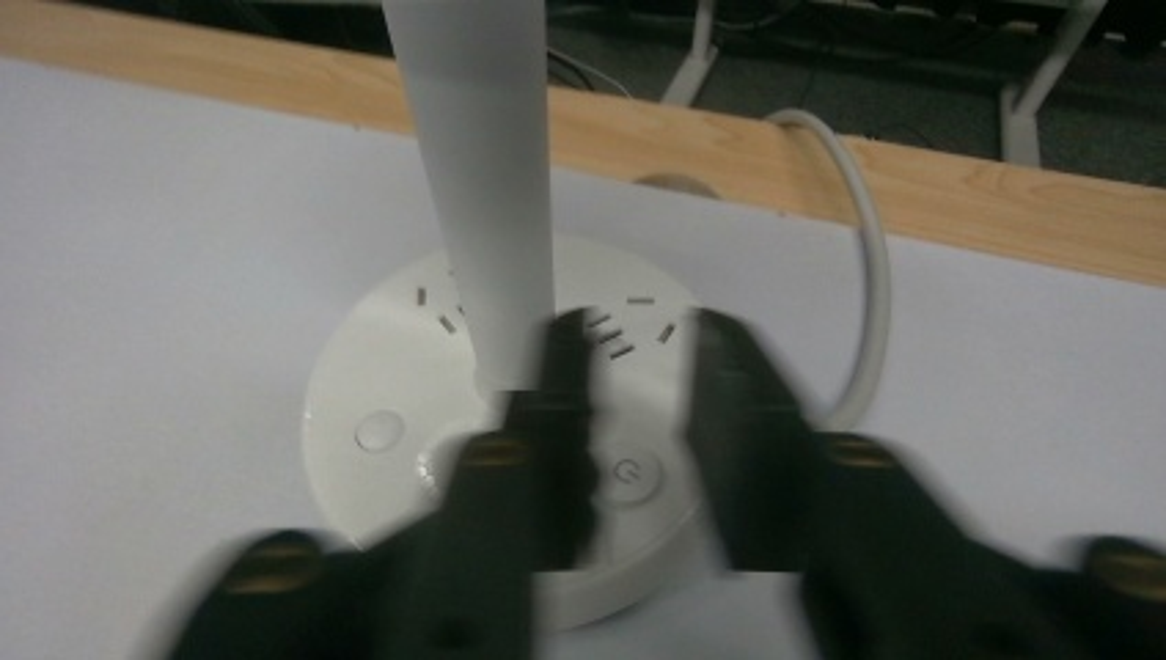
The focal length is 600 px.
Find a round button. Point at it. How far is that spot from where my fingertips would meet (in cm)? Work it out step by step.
Where the fingertips would meet: pixel (629, 364), depth ≈ 11.2 cm
Round button: pixel (633, 474), depth ≈ 14.4 cm
Ahead = object depth − fingertip depth = 14.4 − 11.2 = 3.2 cm
Right of the fingertips ≈ 0.4 cm
Down from the fingertips ≈ 2.8 cm
Total distance = √(ahead² + right² + down²) = √(3.2² + 0.4² + 2.8²) = 4.3 cm
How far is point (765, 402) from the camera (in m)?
0.079
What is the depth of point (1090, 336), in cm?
20.9
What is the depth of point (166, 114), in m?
0.299
